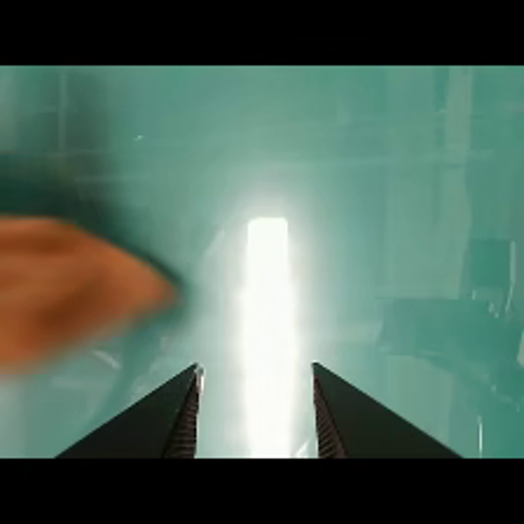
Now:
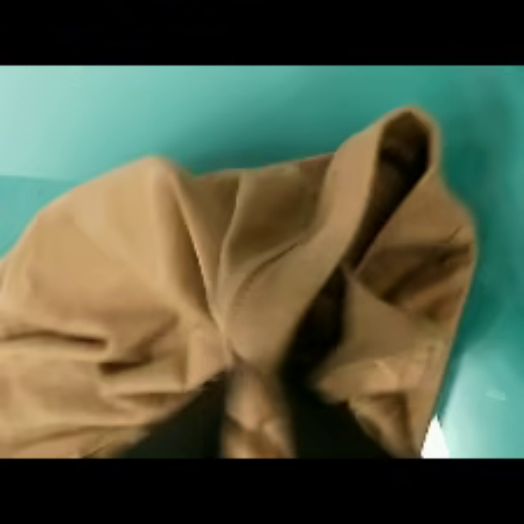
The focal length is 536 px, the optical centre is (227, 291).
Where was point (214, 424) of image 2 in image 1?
on the gripper
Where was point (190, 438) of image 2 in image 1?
on the gripper
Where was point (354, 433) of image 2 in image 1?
on the gripper
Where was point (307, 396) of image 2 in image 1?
on the gripper
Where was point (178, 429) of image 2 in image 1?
on the gripper
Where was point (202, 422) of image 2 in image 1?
on the gripper
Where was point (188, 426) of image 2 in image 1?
on the gripper
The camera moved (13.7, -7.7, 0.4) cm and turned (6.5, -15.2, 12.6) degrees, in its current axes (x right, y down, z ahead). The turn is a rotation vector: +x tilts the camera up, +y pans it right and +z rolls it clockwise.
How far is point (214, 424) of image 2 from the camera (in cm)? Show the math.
Match in image 1: it moves with the camera, so can't triangulate
Depth ≈ 13.4 cm
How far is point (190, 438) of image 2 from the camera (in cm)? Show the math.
Match in image 1: it moves with the camera, so can't triangulate
Depth ≈ 11.5 cm
